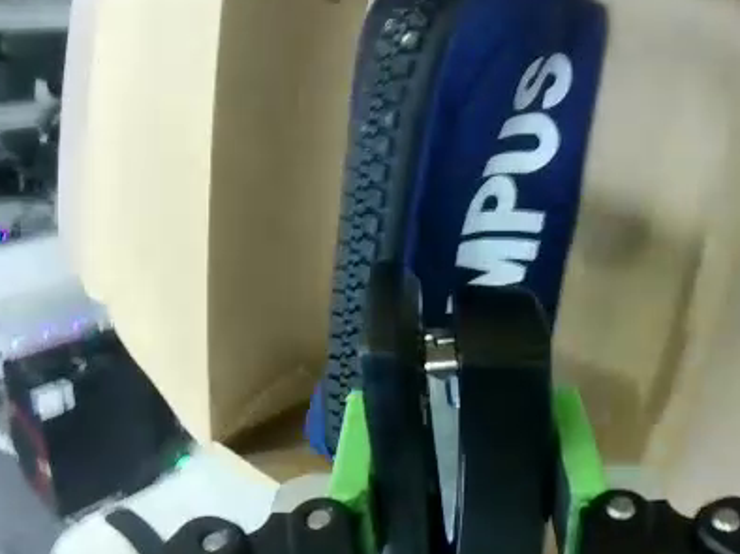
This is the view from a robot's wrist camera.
(1) More than 100 millimetres between the camera and the spot at (286,6)? (yes/no)
Solution: yes
(2) More than 200 millimetres between the camera and the spot at (297,312)? (yes/no)
Solution: yes
(3) More than 2800 millimetres between the camera and the spot at (8,8)? (yes/no)
Solution: no
